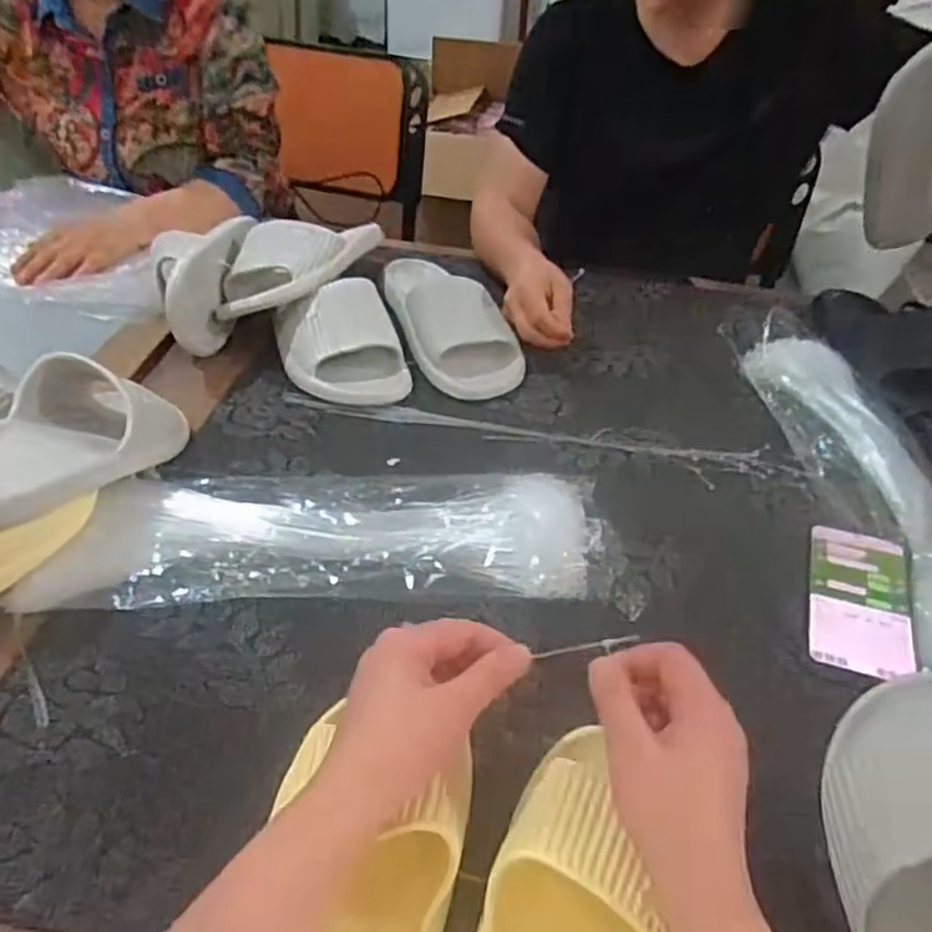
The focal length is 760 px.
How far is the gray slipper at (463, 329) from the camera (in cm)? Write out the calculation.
Edge pixels: (416, 259), (487, 400)
Physical size parallel to the image plane ≈ 17.7 cm
Apparent size = √((487 − 416)² + (400 − 259)²) = 158 px
Depth = focal length × physical size / apparent size = 760 × 17.7 / 158 = 85.1 cm
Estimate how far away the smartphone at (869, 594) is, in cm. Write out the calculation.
Edge pixels: (864, 534), (865, 676)
Physical size parallel to the image plane ≈ 10.8 cm
Apparent size = √((865 − 864)² + (676 − 534)²) = 142 px
Depth = focal length × physical size / apparent size = 760 × 10.8 / 142 = 57.8 cm
